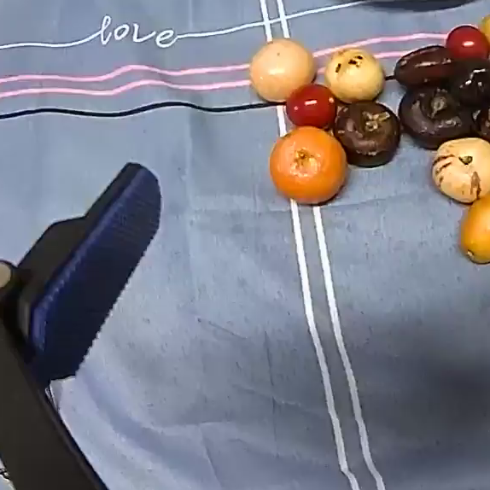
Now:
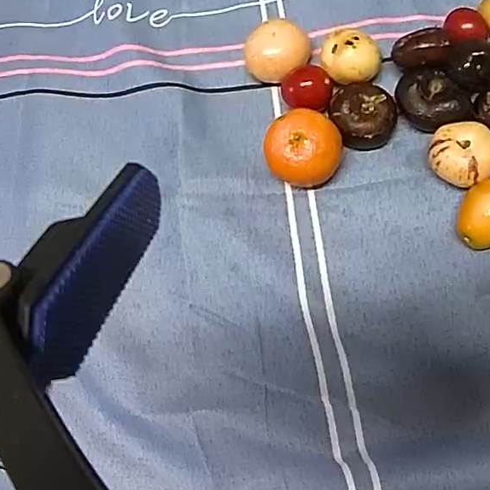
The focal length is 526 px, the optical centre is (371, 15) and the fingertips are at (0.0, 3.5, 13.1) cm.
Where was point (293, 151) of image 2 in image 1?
[298, 169]
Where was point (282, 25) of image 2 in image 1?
[286, 44]
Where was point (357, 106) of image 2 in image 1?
[361, 124]
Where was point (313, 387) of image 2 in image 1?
[320, 399]
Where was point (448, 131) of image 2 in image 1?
[451, 147]
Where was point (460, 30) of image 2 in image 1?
[462, 48]
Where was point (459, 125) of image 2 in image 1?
[462, 142]
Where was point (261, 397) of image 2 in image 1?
[269, 409]
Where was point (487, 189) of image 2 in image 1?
[489, 204]
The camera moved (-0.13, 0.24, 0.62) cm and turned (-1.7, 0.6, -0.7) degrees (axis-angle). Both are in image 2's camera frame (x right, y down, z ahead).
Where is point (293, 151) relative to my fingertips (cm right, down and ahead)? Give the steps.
Same point in image 1: (298, 169)
Lens distortion: small
Corrected for the turn = (298, 169) rotated by (1.7, -0.6, 0.7) degrees = (291, 151)
Shift in x = 291 - 293 = -2 px, too small to triangulate
Estimated depth ≈ 28.6 cm
Right of the camera ≈ -4.4 cm
Down from the camera ≈ 7.7 cm
From the fingertips = (right, down, depth) - fingertips = (-4.4, 7.7, 28.6) - (0.0, 3.5, 13.1) = (-4.4, 4.2, 15.5) cm
Between the fingers? no
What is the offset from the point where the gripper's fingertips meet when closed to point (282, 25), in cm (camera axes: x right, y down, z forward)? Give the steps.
Same point in image 1: (286, 44)
Lens distortion: small
Corrected for the turn = (286, 44) rotated by (1.7, -0.6, 0.7) degrees = (280, 27)
Shift in x = 280 - 282 = -2 px, too small to triangulate
Estimated depth ≈ 34.8 cm
Right of the camera = (x - centre x) × depth / focal length = (282 - 371) × 34.8 / 526 = -5.9 cm
Down from the camera = (y - centre y) × depth / focal length = (25 - 15) × 34.8 / 526 = 0.7 cm
From the fingertips = (right, down, depth) - fingertips = (-5.9, 0.7, 34.8) - (0.0, 3.5, 13.1) = (-5.9, -2.8, 21.7) cm
Between the fingers? no
